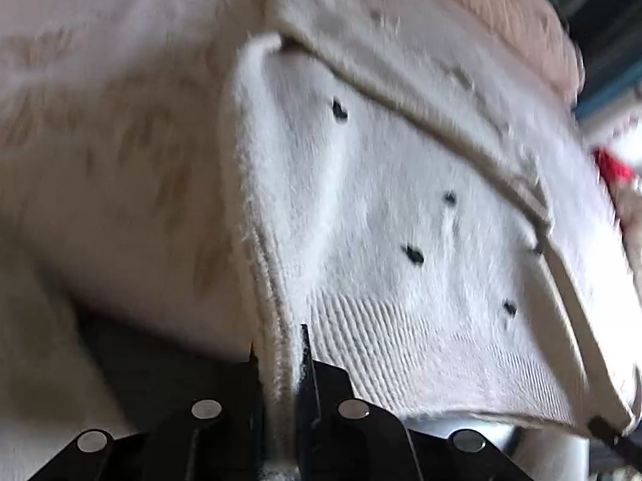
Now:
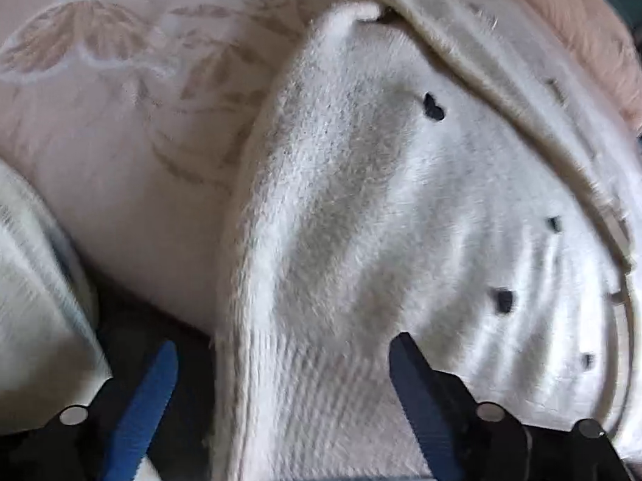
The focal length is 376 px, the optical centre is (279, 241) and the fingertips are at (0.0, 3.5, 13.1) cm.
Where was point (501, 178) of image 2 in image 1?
[394, 166]
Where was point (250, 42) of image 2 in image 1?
[167, 98]
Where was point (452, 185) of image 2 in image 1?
[354, 177]
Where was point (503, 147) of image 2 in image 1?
[397, 140]
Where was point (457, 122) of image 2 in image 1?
[356, 125]
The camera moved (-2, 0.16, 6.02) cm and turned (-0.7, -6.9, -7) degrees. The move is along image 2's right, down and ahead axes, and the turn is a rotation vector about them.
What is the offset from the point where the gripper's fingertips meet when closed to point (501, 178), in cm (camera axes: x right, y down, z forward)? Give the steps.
In image 1: (394, 166)
Lens distortion: too large to triangulate
Depth by eye ≈ 24.7 cm
Right of the camera ≈ 16.9 cm
Down from the camera ≈ -4.8 cm
From the fingertips = (right, down, depth) - fingertips = (16.9, -4.8, 24.7) - (0.0, 3.5, 13.1) = (16.9, -8.3, 11.6) cm
Between the fingers? no
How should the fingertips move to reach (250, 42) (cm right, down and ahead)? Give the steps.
In image 1: (167, 98)
Lens distortion: too large to triangulate
Depth by eye ≈ 18.4 cm
Right of the camera ≈ -1.6 cm
Down from the camera ≈ -10.9 cm
From the fingertips = (right, down, depth) - fingertips = (-1.6, -10.9, 18.4) - (0.0, 3.5, 13.1) = (-1.6, -14.4, 5.3) cm
Between the fingers? no
